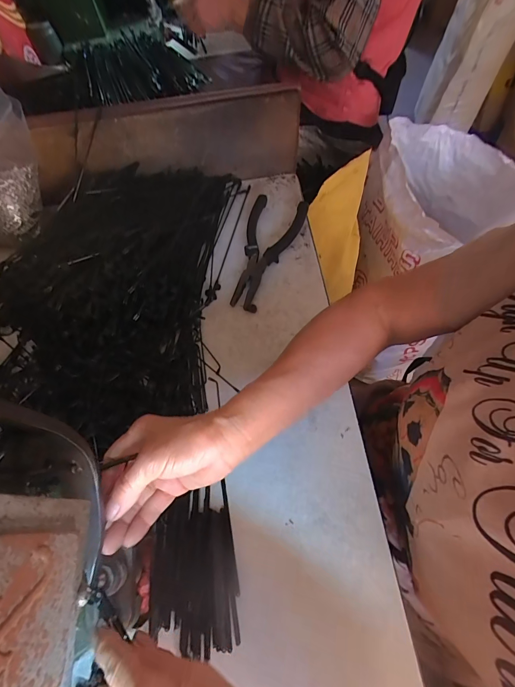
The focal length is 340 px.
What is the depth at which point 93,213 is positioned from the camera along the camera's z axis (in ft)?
1.389

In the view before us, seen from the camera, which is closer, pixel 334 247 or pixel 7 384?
pixel 7 384

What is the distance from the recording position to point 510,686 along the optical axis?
7.44 inches

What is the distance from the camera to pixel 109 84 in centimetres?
60.6

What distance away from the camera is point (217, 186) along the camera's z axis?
0.499 metres

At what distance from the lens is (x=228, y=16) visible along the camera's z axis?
62.8 centimetres

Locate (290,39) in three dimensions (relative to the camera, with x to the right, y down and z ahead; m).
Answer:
(0.056, -0.514, 0.571)

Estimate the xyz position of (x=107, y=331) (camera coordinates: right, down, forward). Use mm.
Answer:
(-168, -13, 378)

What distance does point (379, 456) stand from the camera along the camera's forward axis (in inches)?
16.77

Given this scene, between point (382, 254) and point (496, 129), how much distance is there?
1.597m

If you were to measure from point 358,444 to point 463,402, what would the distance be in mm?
128

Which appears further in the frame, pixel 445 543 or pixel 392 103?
pixel 392 103

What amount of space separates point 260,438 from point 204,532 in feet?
0.363

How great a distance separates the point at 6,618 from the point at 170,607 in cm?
20.5

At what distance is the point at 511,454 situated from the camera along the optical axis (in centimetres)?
20.3

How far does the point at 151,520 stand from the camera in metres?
0.277

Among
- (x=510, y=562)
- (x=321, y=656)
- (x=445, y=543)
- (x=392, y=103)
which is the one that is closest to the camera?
(x=510, y=562)

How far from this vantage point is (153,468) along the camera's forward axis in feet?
0.821

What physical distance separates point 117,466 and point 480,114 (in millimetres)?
2039

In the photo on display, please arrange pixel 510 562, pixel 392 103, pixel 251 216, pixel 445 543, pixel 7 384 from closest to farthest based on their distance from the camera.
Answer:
pixel 510 562, pixel 445 543, pixel 7 384, pixel 251 216, pixel 392 103

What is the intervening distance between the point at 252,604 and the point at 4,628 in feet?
0.714

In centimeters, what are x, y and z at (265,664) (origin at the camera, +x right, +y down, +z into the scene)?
(0.7, 25.3, 26.6)
